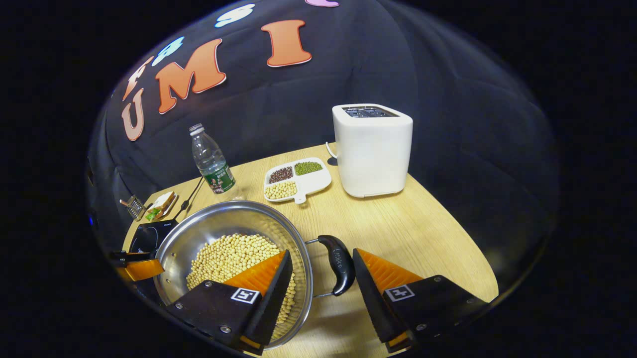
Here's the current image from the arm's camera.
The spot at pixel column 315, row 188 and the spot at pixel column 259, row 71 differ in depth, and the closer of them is the spot at pixel column 315, row 188.
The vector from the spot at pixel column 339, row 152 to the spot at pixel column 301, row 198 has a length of 12.0 cm.
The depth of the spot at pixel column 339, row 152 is 29.4 cm.
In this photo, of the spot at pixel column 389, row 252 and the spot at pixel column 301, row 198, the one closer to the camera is the spot at pixel column 389, row 252.
